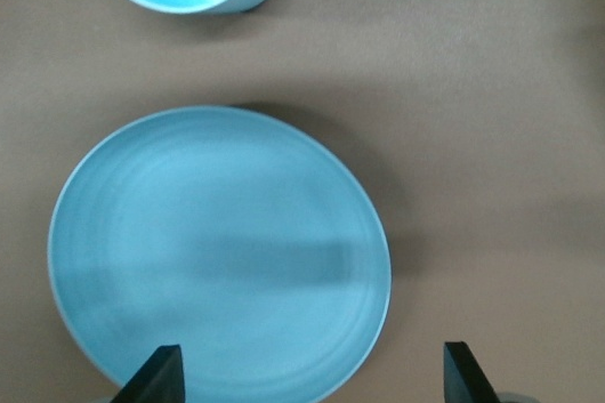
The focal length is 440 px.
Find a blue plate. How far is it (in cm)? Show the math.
Pixel: (219, 262)
Edges: (62, 188), (378, 338)
Size in the image = sqrt((378 - 62)^2 + (338 - 188)^2) = 350 px
Physical size: about 20.6 cm
Distance = focal length * physical size / size in the image = 440 * 20.6 / 350 = 25.9 cm
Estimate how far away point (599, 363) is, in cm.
29.0
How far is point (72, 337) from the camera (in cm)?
27.0
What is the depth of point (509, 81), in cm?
24.9
